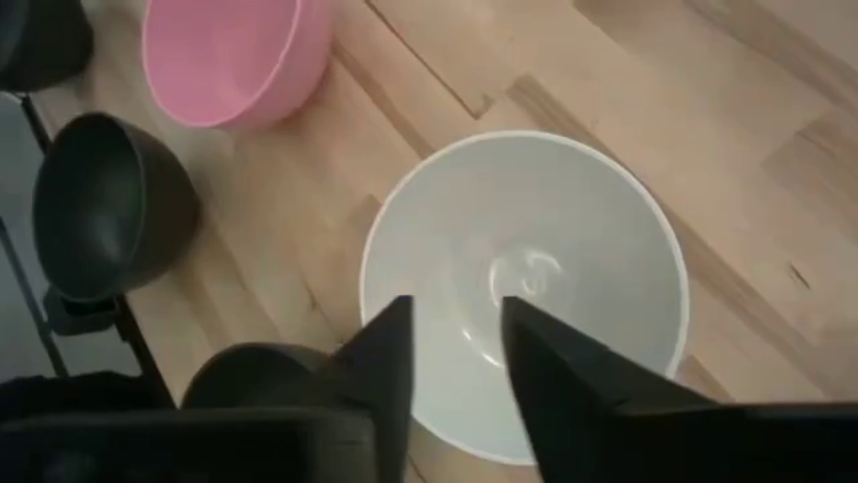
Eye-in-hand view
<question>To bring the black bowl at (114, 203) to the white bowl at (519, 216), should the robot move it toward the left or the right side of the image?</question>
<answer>right</answer>
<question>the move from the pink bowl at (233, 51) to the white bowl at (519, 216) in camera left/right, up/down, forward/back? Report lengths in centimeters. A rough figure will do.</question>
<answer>21 to the right, 14 down and 10 back</answer>
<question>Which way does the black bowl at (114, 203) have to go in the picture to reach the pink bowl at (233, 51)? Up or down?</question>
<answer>up</answer>
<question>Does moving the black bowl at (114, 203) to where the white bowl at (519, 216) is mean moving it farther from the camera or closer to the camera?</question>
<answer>closer</answer>
